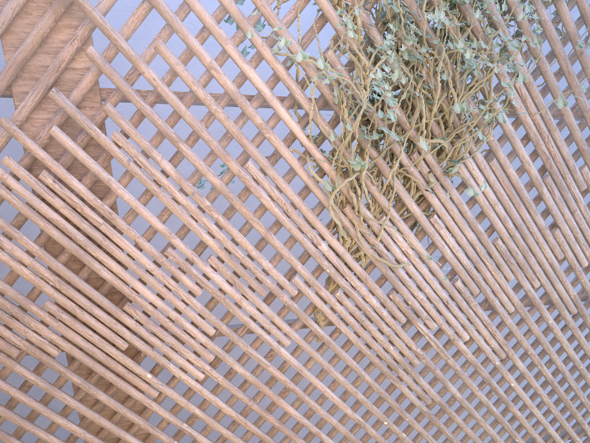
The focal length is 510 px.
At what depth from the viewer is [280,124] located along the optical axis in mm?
3431

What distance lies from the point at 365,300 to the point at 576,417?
1444mm

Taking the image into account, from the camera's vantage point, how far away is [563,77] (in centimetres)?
381

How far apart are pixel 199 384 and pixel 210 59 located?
105cm

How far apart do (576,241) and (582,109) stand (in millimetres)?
517

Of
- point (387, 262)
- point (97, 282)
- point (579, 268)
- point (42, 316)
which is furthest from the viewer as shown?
point (579, 268)

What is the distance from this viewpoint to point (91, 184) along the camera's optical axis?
183 centimetres

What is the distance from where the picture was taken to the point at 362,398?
211cm

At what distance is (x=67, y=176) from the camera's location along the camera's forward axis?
1.75 meters

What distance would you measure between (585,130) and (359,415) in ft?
7.95

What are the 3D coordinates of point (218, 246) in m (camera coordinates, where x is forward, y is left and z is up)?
(1.90, 0.27, -0.09)

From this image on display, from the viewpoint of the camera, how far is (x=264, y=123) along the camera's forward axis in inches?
76.3

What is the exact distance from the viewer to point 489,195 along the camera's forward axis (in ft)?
7.37

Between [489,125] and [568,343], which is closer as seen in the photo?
[489,125]

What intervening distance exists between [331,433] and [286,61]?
1.40 meters

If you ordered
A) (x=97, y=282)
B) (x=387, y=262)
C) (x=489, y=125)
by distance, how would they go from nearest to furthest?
(x=97, y=282) < (x=387, y=262) < (x=489, y=125)

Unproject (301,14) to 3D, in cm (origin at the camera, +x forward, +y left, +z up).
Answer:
(344, -4, 104)

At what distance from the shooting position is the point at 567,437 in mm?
2601

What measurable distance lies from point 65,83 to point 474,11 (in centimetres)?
136

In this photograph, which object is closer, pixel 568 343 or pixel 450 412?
pixel 450 412

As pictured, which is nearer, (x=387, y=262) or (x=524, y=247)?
(x=387, y=262)

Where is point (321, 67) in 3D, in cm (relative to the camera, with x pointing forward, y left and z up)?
(190, -8, 44)

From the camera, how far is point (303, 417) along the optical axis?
2031mm
